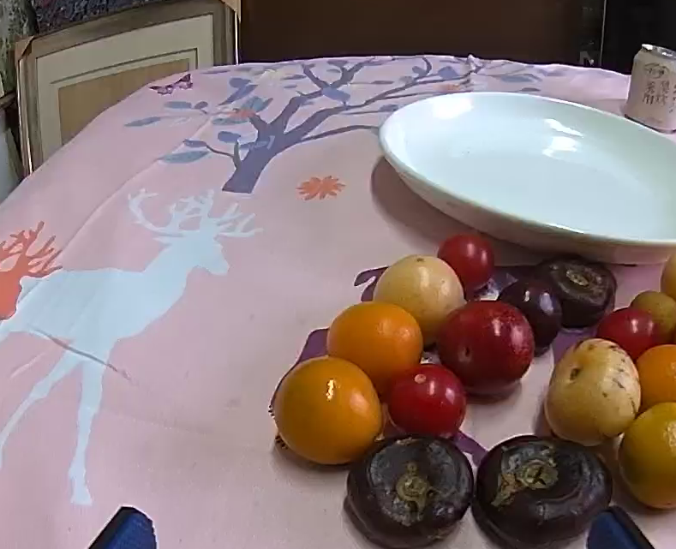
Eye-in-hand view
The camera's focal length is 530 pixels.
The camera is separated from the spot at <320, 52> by 1.22 m.
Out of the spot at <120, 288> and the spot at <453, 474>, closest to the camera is the spot at <453, 474>.
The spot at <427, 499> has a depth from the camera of 0.15 m.
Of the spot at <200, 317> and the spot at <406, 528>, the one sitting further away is the spot at <200, 317>.
